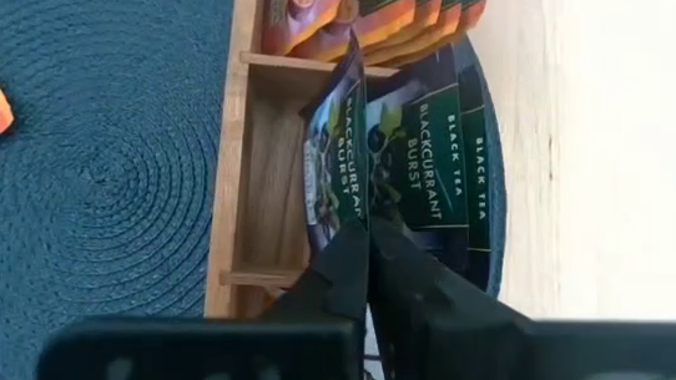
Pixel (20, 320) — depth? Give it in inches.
Along the camera's viewing axis, pixel (20, 320) is 6.4 inches out.

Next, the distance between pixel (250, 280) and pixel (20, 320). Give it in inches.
The 3D distance between pixel (250, 280) and pixel (20, 320) comes to 4.3 inches.

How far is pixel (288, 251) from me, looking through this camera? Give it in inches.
From the lens, pixel (288, 251) is about 7.1 inches away.

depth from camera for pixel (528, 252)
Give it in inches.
The camera sees pixel (528, 252) at a depth of 8.0 inches.

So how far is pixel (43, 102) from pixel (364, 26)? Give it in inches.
The straight-line distance between pixel (43, 102) and pixel (364, 26) is 5.7 inches.

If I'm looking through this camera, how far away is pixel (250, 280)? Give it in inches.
Pixel (250, 280) lies at roughly 5.3 inches from the camera.

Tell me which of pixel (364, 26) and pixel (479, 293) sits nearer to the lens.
Of pixel (479, 293) and pixel (364, 26), the one nearer the lens is pixel (479, 293).

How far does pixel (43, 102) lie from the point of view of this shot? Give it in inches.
Along the camera's viewing axis, pixel (43, 102) is 6.8 inches out.

